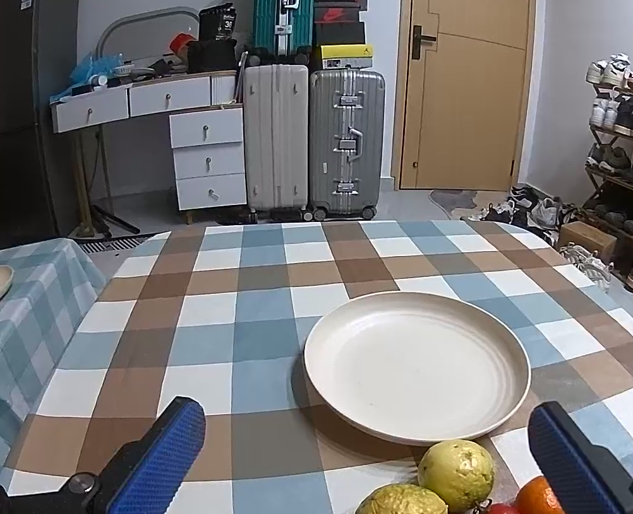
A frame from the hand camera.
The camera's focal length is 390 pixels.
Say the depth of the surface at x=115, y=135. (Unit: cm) 202.4cm.
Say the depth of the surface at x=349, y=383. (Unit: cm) 32.0cm.
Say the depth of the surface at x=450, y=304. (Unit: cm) 39.2cm.
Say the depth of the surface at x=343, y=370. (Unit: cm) 33.4cm.
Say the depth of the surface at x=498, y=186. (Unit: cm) 256.8cm.
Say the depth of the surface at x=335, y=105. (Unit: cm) 170.2cm.
